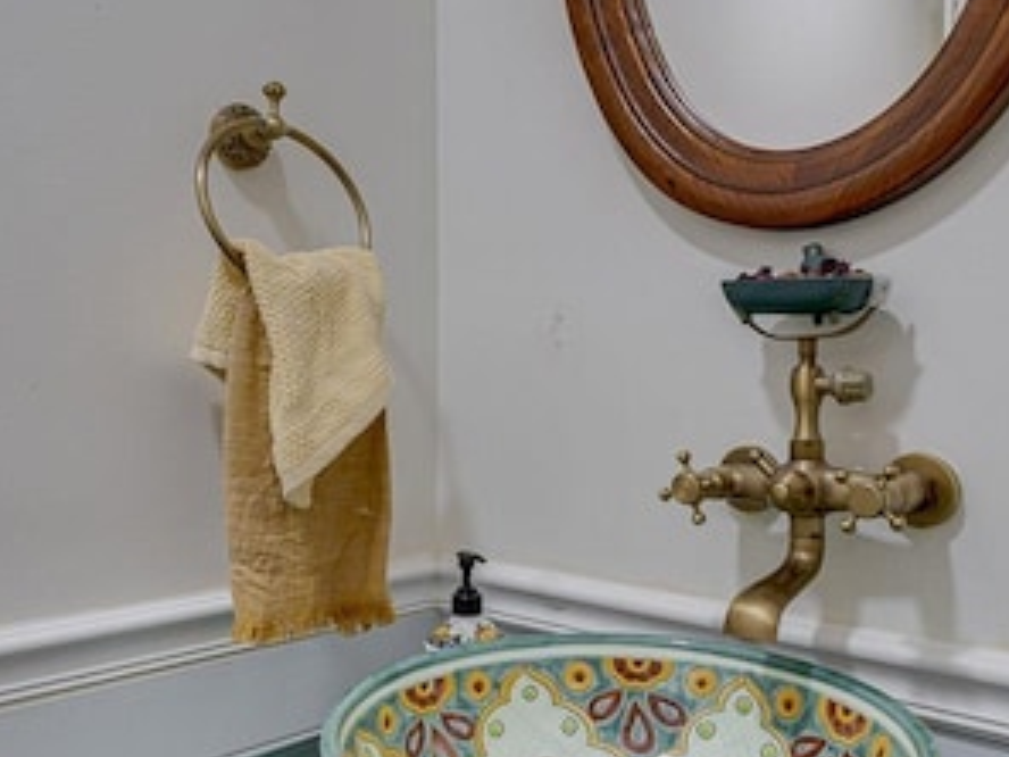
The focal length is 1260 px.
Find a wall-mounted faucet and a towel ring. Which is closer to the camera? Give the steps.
Wall-mounted faucet: at (806, 451), depth ≈ 98.7 cm
Towel ring: at (250, 151), depth ≈ 115.9 cm
Depths: 98.7 < 115.9
Answer: wall-mounted faucet
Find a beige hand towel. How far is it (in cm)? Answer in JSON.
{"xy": [301, 438], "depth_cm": 103.1}
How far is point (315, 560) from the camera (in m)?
1.114
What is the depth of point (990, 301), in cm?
93.4
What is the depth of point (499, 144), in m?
1.273
